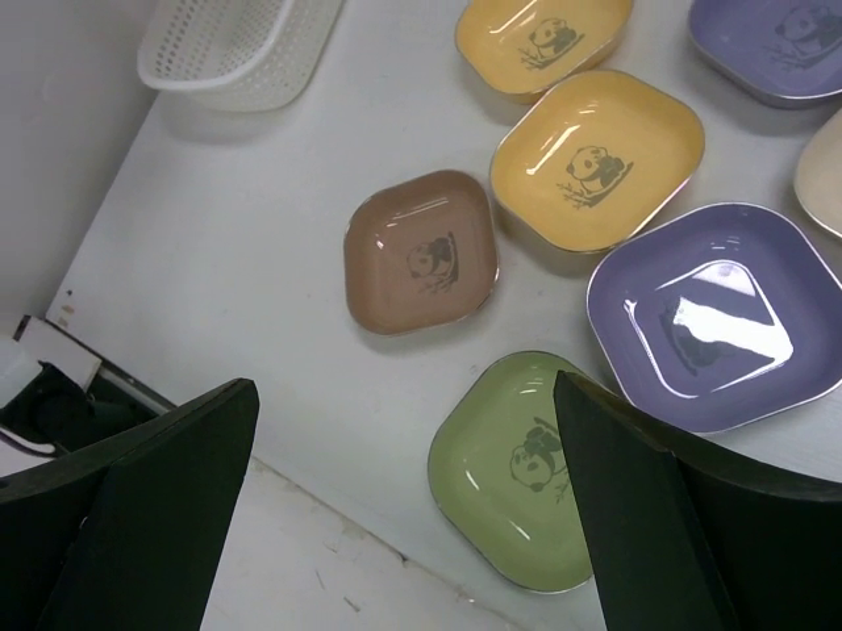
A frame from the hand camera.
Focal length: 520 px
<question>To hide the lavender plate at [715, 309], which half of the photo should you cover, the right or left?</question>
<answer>right</answer>
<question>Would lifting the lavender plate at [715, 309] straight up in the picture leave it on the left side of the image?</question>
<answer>no</answer>
